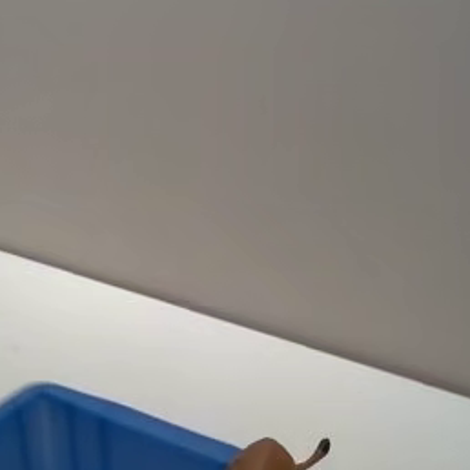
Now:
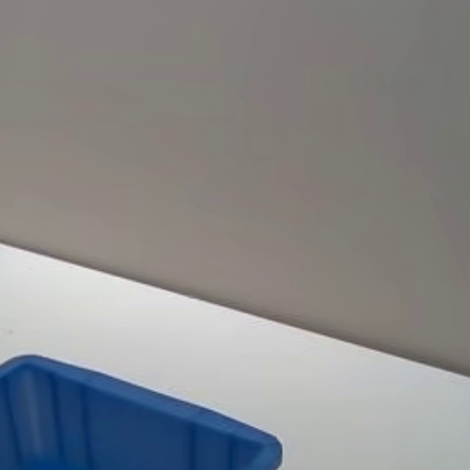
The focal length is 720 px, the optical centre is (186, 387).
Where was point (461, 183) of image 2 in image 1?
out of view
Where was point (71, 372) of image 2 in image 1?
[89, 403]
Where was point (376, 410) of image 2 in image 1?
[404, 442]
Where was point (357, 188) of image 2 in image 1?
[387, 207]
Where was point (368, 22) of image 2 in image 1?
[406, 34]
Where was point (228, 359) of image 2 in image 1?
[246, 383]
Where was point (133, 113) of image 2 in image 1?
[148, 122]
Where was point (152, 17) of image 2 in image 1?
[171, 21]
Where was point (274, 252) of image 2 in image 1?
[294, 270]
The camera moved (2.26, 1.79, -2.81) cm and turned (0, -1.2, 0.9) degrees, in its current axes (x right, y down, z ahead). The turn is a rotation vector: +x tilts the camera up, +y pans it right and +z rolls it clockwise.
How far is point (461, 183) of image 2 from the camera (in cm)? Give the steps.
Same point in image 1: out of view, so can't triangulate
Depth by eye ≈ 48.3 cm
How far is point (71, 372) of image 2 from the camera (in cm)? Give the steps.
Same point in image 1: (89, 403)
Lens distortion: small
With the camera's turn undone = (89, 403) rotated by (0, 1.2, -0.9) degrees = (105, 404)
Parallax in x = 105 - 71 = 34 px
Pixels from centre = 105 - 186 = -81 px
Depth = (focal length · move right - pixels from centre · move ahead) / parallax = (720 · 2.26 - (-81) · (-2.81)) / 34 = (1627.2 - 227.61) / 34 = 1399.59 / 34 = 41.2 cm
